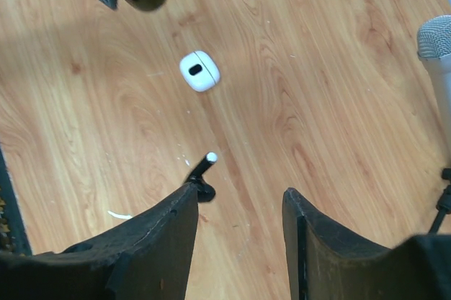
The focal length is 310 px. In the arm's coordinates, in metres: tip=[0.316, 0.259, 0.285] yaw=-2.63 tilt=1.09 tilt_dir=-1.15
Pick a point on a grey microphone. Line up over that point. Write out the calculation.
Grey microphone: pixel (442, 40)
Where the gripper would land: (216, 208)
Error right in the image ~ 0.230 m
Error up in the image ~ 0.173 m
Image right, in the arm's axes = (cos(yaw), sin(yaw)) = (cos(-2.63), sin(-2.63)) = (-0.872, -0.490)
Image up, in the arm's axes = (-sin(yaw), cos(yaw)) = (0.490, -0.872)
Move = error right * image right + error up * image up = 0.230 * (-0.872, -0.490) + 0.173 * (0.490, -0.872) = (-0.116, -0.264) m
Target = tip + move = (0.316, 0.259) + (-0.116, -0.264) = (0.200, -0.005) m
Distance to move = sqrt((-0.116)**2 + (-0.264)**2) = 0.288 m
Lined up already (within 0.02 m)? 0.288 >= 0.02, so no
